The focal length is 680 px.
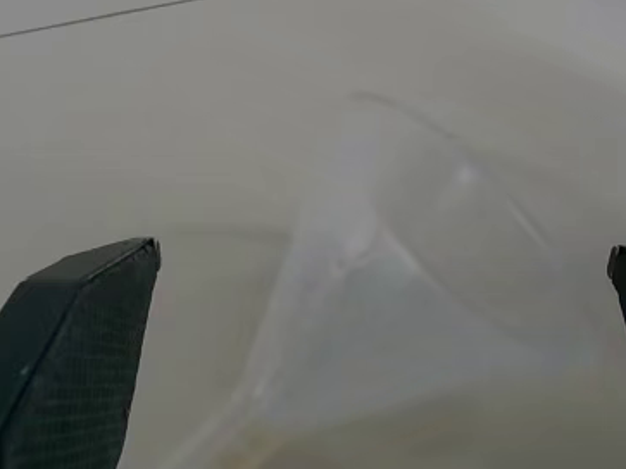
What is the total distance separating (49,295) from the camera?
0.072m

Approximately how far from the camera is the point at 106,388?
0.262ft

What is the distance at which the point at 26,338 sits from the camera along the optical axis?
0.066 meters

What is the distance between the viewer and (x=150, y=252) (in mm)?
100

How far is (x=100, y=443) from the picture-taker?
7.8cm
